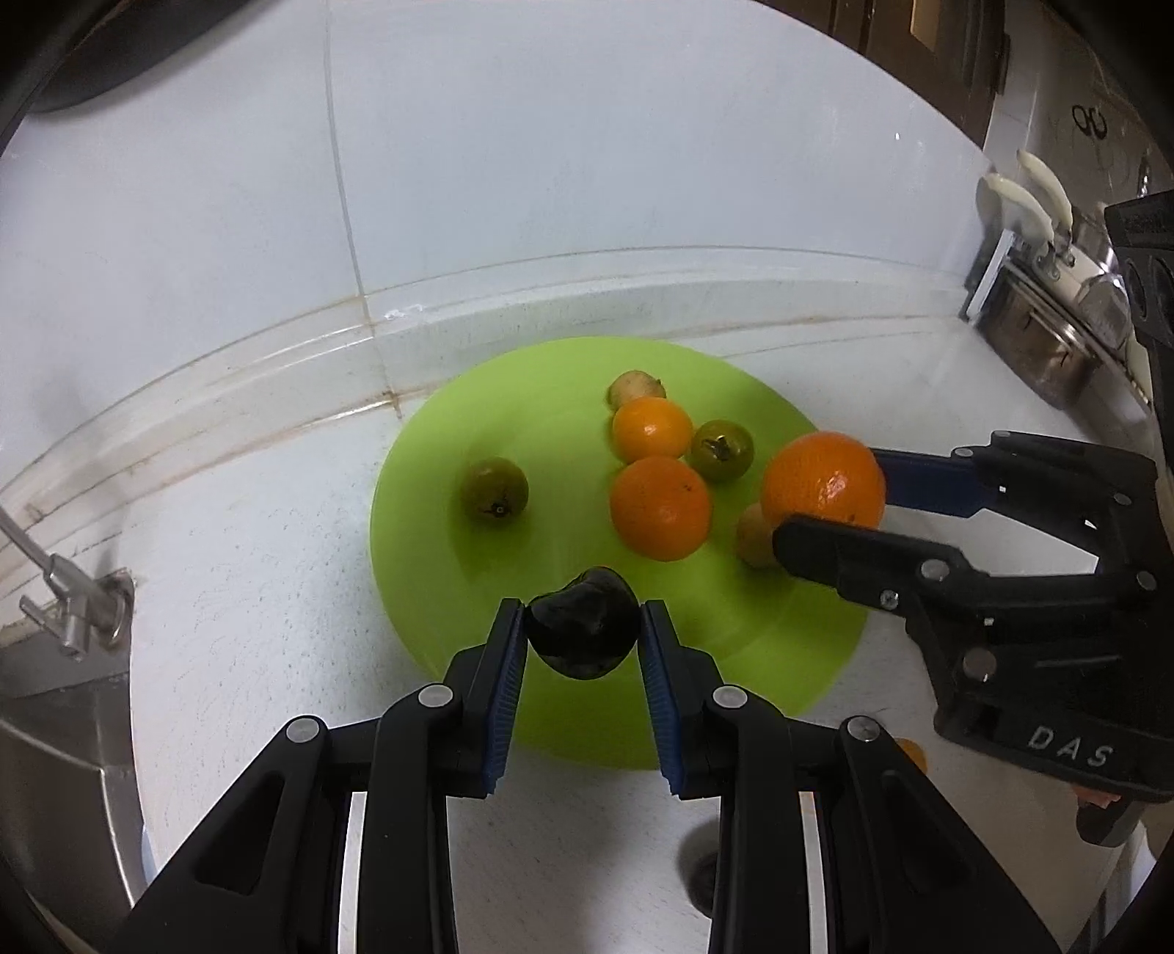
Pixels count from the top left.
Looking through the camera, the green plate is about 16 cm away.
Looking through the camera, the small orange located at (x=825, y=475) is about 12 cm away.
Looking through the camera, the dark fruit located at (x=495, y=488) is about 17 cm away.
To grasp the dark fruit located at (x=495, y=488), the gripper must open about 3 cm.
